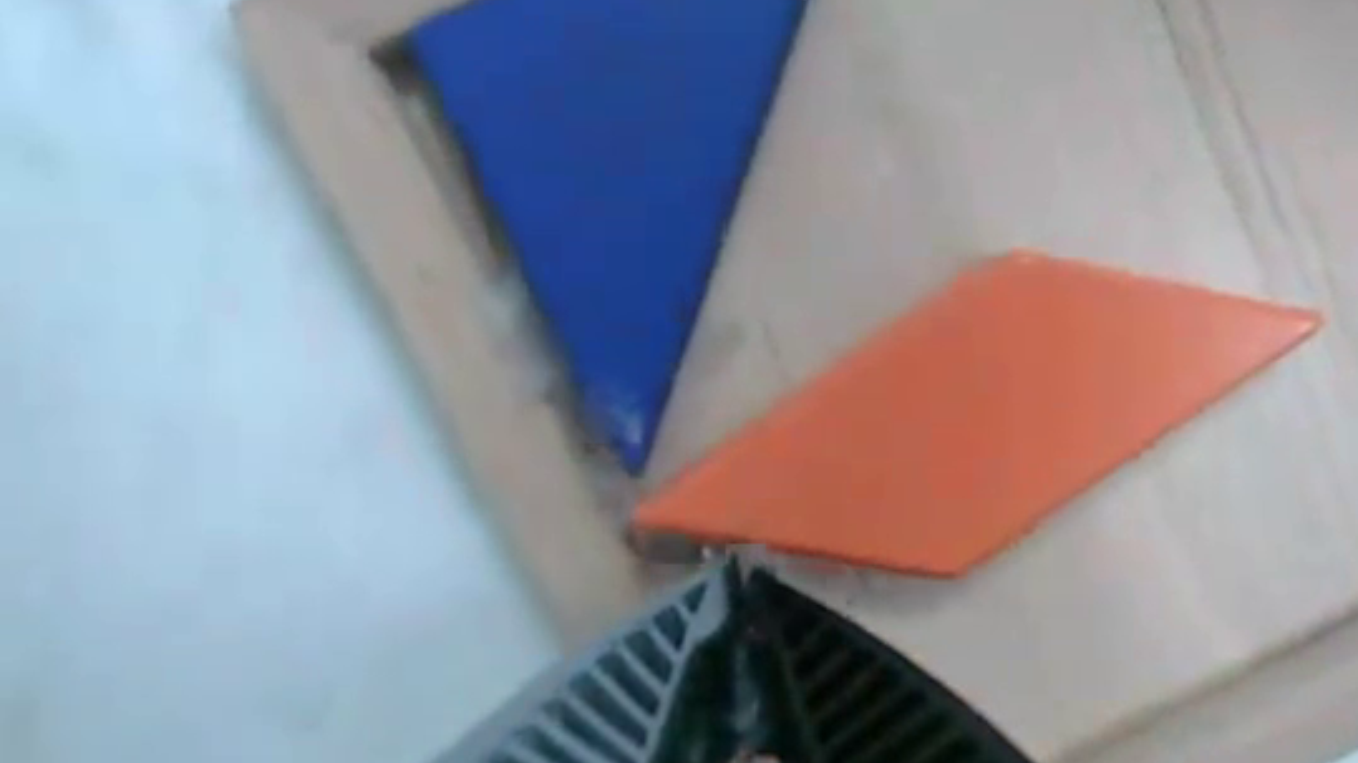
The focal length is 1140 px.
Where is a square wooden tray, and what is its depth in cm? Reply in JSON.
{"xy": [326, 119], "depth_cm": 12.7}
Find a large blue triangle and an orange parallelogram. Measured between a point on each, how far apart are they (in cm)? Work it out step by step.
Large blue triangle: at (633, 104), depth ≈ 12.7 cm
Orange parallelogram: at (973, 411), depth ≈ 13.3 cm
Offset in the image plane ≈ 5.2 cm
Depth offset = 13.3 - 12.7 = 0.6 cm
Straight-line distance = √(offset in the image plane² + depth offset²) = √(5.2² + 0.6²) = 5.2 cm
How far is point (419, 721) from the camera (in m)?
0.134
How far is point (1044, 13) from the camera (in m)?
0.133
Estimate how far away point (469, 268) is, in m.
0.130
